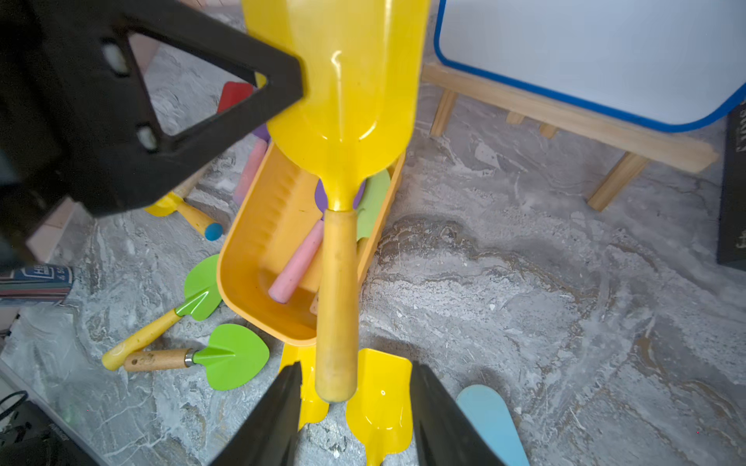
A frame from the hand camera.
The yellow shovel @ (343, 133) is located 9.8 centimetres from the end effector's fingertips.
